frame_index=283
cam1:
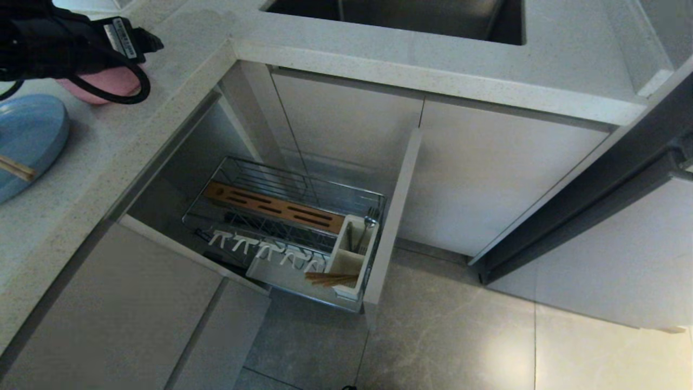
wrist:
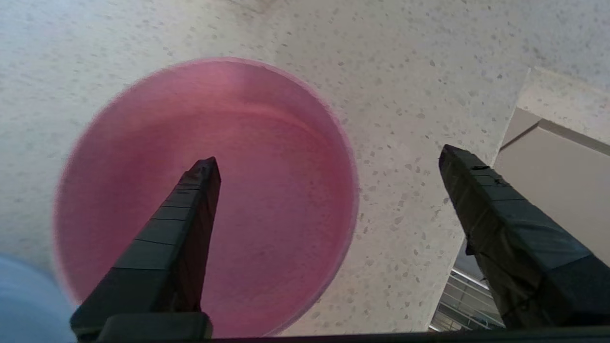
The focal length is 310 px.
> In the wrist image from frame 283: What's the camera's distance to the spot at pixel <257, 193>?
175 millimeters
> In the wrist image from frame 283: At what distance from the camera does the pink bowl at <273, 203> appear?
173 millimeters
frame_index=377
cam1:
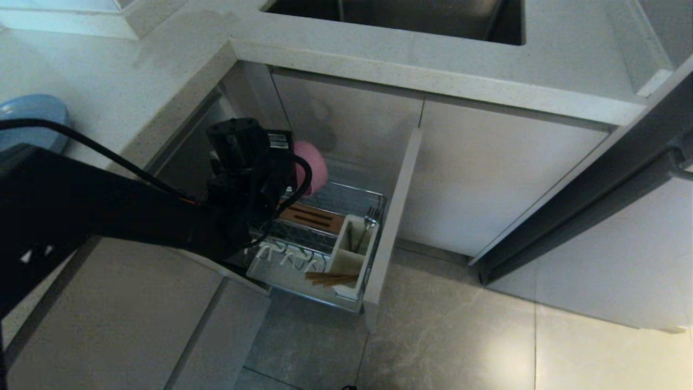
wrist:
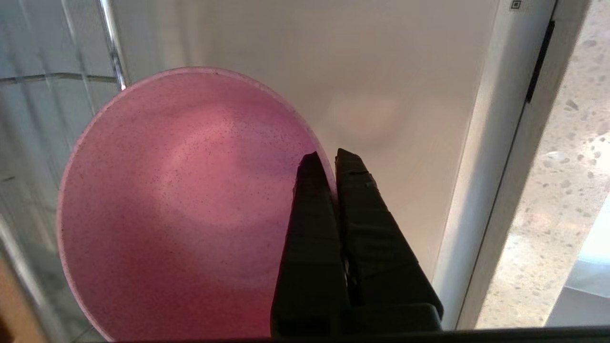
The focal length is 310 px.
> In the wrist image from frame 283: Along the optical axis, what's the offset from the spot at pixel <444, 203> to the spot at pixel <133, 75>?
49 millimeters
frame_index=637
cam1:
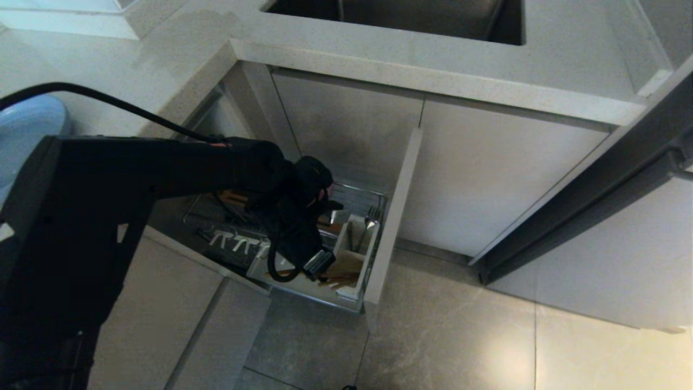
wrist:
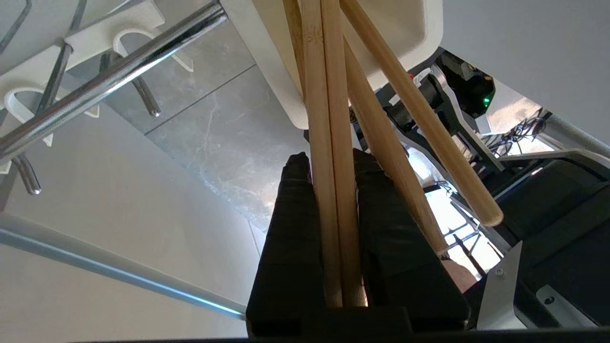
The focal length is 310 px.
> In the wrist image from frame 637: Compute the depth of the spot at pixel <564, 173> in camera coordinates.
424 millimeters
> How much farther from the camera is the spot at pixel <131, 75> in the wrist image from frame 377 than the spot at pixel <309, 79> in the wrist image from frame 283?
78 millimeters
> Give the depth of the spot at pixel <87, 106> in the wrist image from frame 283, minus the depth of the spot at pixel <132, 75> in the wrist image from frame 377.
-70 millimeters
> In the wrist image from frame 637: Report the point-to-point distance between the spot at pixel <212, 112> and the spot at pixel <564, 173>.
692 millimeters
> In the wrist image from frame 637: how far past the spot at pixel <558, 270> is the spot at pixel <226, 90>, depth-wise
393 millimeters
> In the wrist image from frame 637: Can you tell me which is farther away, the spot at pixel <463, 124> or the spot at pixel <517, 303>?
the spot at pixel <463, 124>
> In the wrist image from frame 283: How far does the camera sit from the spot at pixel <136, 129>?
149 millimeters
